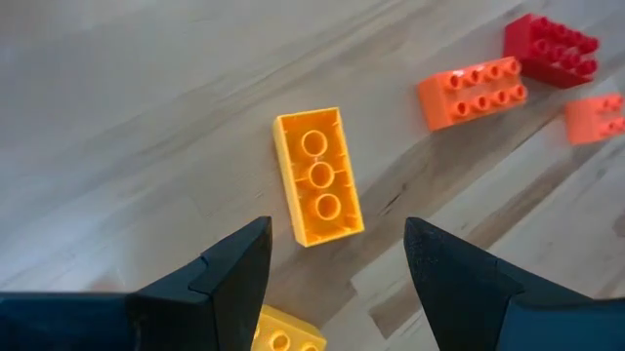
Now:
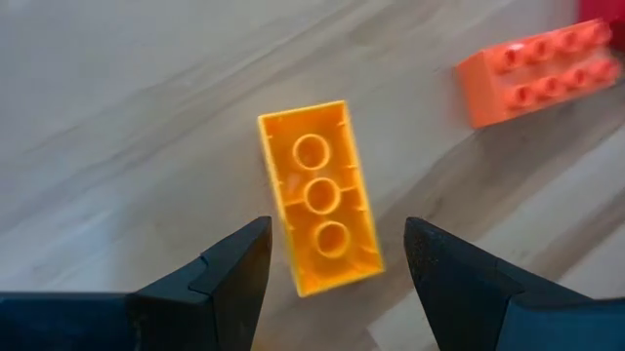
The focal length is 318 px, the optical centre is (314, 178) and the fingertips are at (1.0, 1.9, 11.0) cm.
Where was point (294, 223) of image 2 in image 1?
[301, 194]
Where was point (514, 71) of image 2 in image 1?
[456, 91]
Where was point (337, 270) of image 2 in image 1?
[330, 230]
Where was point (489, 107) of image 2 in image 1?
[440, 116]
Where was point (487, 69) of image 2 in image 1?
[438, 88]
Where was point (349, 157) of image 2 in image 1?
[340, 148]
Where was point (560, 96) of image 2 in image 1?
[488, 110]
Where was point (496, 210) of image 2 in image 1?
[446, 193]
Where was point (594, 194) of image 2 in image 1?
[515, 183]
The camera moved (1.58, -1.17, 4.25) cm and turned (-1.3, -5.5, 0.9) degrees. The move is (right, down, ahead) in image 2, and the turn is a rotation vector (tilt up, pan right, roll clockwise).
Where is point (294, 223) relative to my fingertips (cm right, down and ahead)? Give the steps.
In image 1: (301, 194)
Lens distortion: small
Without the rotation = (301, 194) rotated by (1.3, 5.5, -0.9) degrees = (332, 187)
Disparity in x = 332 - 294 = 38 px
Pixels from centre = 332 - 314 = 18 px
Depth = (focal length * move right - pixels from centre * move ahead) / disparity = (318 * 1.58 - 18 * 4.25) / 38 = (502.44 - 76.5) / 38 = 425.94 / 38 = 11.2 cm
Right of the camera = (x - centre x) * depth / focal length = (294 - 314) * 11.2 / 318 = -0.7 cm
Down from the camera = (y - centre y) * depth / focal length = (223 - 178) * 11.2 / 318 = 1.6 cm
From the fingertips = (right, down, depth) - fingertips = (-0.7, 1.6, 11.2) - (1.0, 1.9, 11.0) = (-1.7, -0.3, 0.2) cm
If I closed now, would that point be between the fingertips? yes
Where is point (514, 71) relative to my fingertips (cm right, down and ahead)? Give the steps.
In image 1: (456, 91)
Lens distortion: small
Without the rotation = (456, 91) rotated by (1.3, 5.5, -0.9) degrees = (494, 76)
Disparity in x = 494 - 514 = -20 px
Pixels from centre = 494 - 314 = 180 px
Depth = (focal length * move right - pixels from centre * move ahead) / disparity = (318 * 1.58 - 180 * 4.25) / (-20) = (502.44 - 765) / (-20) = -262.56 / (-20) = 13.1 cm
Right of the camera = (x - centre x) * depth / focal length = (514 - 314) * 13.1 / 318 = 8.2 cm
Down from the camera = (y - centre y) * depth / focal length = (71 - 178) * 13.1 / 318 = -4.4 cm
From the fingertips = (right, down, depth) - fingertips = (8.2, -4.4, 13.1) - (1.0, 1.9, 11.0) = (7.2, -6.3, 2.1) cm
If I closed now, would that point be between the fingertips? no
